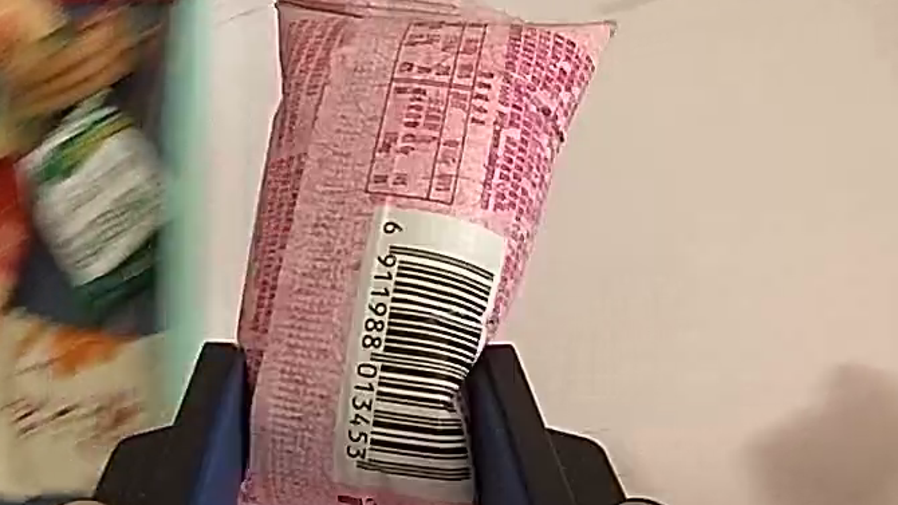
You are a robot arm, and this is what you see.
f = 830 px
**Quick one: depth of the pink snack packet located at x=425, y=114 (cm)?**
The camera is 11.6 cm from the pink snack packet located at x=425, y=114.

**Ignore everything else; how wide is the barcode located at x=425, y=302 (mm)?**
About 16 mm across.

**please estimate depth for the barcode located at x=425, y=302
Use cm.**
Around 10.4 cm.

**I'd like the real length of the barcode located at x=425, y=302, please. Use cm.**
Probably 3.6 cm.

